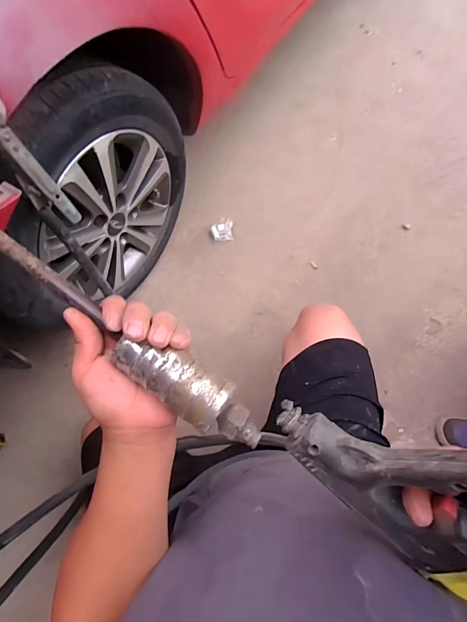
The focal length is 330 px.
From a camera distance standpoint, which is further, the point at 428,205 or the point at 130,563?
the point at 428,205

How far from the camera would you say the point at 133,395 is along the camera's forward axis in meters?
0.284

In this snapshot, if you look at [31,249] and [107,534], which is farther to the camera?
[31,249]

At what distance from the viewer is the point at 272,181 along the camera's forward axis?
47.02 inches

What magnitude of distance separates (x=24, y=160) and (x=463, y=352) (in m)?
1.099

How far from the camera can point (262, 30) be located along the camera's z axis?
1047mm

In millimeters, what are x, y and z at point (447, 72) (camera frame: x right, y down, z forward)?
(836, -934, 1325)

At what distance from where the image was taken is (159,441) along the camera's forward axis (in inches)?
11.66

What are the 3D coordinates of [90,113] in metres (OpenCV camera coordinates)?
(-0.235, -0.323, 0.532)

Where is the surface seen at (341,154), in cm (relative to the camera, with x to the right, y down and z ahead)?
(38.5, -56.2, 120.9)

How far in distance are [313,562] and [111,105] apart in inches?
27.42

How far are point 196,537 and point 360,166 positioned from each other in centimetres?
123.4

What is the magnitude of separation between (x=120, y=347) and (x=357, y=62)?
5.436ft

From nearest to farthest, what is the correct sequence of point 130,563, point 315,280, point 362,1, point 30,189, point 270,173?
point 130,563 → point 30,189 → point 315,280 → point 270,173 → point 362,1

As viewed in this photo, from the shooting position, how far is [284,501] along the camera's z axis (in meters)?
0.341

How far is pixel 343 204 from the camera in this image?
1.152 meters

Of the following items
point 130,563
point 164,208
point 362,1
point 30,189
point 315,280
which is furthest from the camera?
point 362,1

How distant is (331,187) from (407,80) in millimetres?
606

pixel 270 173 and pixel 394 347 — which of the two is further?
pixel 270 173

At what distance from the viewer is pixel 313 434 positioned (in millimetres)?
257

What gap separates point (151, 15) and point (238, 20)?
2.222 ft

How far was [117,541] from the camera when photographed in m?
0.289

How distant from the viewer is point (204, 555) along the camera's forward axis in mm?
308
